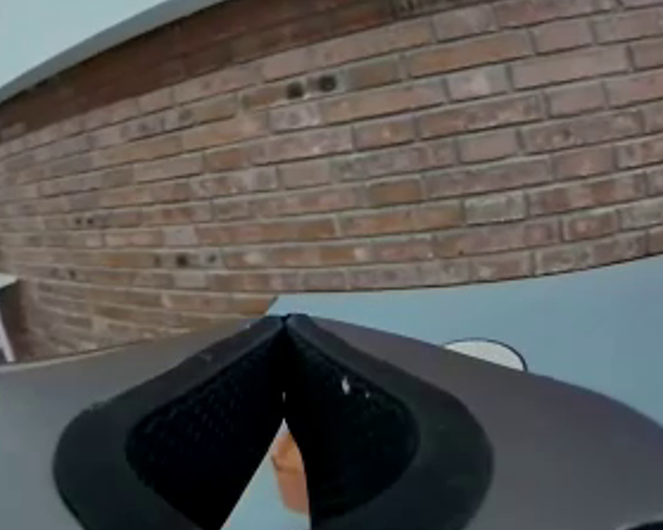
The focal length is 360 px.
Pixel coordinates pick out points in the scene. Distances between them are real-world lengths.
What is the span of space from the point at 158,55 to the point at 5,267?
1.194 meters

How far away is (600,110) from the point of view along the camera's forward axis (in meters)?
0.539

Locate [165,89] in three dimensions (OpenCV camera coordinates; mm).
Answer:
(-394, -399, 716)

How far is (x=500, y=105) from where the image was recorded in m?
0.579

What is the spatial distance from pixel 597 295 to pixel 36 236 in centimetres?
155.8

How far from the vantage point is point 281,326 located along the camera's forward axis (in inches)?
4.32

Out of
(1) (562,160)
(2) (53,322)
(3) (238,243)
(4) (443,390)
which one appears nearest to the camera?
(4) (443,390)

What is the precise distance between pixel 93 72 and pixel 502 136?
101.4 centimetres

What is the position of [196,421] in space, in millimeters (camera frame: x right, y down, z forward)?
(-30, 38, 82)

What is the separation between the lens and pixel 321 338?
0.344ft

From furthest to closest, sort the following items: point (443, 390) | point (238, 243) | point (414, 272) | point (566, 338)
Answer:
point (238, 243)
point (414, 272)
point (566, 338)
point (443, 390)

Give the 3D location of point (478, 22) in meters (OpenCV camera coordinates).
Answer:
(0.281, -0.410, 0.527)

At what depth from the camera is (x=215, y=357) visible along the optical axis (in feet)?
0.299

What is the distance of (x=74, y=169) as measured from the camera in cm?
88.6

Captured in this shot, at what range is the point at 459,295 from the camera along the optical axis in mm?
696

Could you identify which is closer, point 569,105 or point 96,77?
point 569,105

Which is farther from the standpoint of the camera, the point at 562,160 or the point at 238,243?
the point at 238,243

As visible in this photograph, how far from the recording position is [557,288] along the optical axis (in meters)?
0.631

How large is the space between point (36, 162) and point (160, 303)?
2.129 ft

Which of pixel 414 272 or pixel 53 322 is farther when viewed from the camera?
pixel 53 322

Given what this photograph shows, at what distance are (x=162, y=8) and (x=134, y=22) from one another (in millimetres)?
87

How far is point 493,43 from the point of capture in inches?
21.13

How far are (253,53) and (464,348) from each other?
658mm
